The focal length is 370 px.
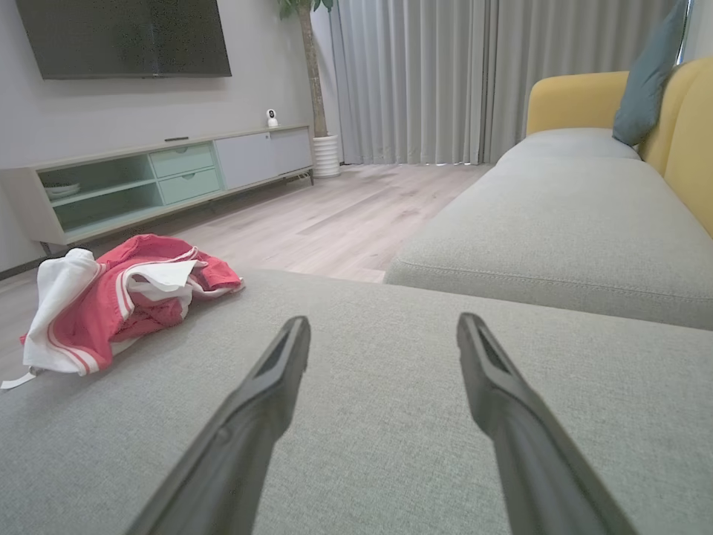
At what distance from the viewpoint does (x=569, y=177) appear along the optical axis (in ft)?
3.277

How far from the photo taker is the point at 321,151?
11.499ft

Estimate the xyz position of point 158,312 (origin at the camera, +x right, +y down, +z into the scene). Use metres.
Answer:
(-0.229, 0.053, 0.433)

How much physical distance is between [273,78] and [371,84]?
111.2cm

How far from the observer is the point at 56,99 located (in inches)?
78.05

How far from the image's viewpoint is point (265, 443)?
75 mm

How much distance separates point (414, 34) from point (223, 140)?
2216 mm

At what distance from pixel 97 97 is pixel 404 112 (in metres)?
2.649

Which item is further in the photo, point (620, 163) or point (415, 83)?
point (415, 83)

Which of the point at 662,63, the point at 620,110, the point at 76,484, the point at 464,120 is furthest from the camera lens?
the point at 464,120

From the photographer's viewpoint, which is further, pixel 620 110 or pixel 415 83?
pixel 415 83

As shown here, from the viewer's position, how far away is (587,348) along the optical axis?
0.308 metres

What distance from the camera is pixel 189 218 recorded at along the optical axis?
262.6 cm

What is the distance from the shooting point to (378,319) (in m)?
0.402

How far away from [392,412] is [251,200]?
2.933 m

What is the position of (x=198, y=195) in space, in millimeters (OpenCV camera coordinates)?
(-987, -445, 2388)

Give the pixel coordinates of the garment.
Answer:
[118, 305]

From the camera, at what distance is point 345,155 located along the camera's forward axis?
14.280 ft
